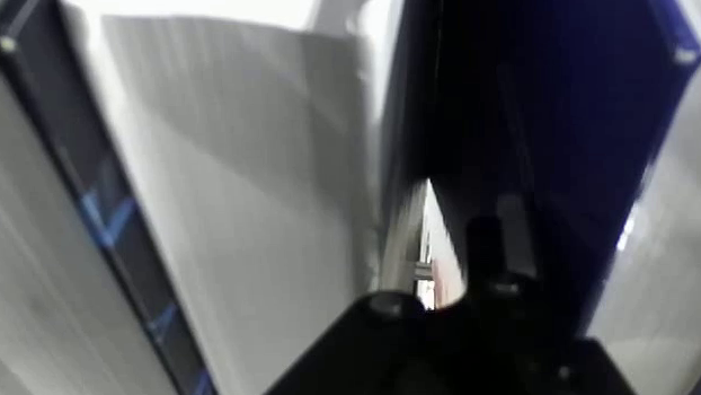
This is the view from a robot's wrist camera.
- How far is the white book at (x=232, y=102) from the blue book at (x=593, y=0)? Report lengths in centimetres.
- About 5.0 centimetres.
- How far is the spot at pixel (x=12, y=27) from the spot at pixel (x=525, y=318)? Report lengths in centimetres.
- About 7.3 centimetres.
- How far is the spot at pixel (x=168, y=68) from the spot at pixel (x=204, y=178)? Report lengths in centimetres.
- About 2.2 centimetres.
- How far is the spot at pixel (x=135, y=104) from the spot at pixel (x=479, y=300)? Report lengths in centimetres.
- About 5.4 centimetres.
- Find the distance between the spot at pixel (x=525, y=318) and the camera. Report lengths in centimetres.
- About 11.4 centimetres.
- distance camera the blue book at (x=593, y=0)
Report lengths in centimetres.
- About 10.7 centimetres.
